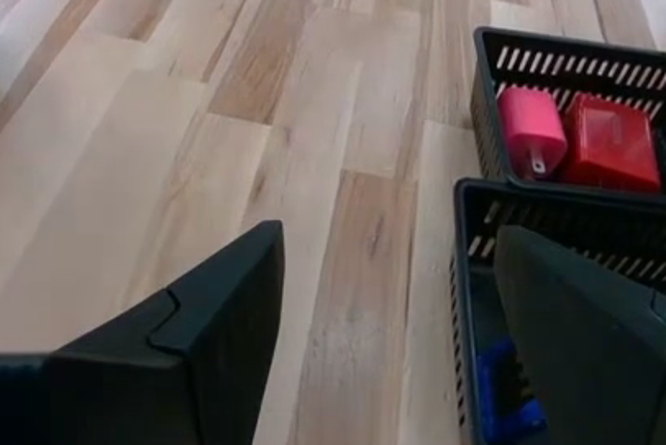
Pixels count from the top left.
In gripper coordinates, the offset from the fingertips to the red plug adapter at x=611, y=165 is 137 millimetres right, 45 millimetres down and 178 millimetres forward.
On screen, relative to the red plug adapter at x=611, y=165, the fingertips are lower.
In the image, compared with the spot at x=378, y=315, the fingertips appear higher.
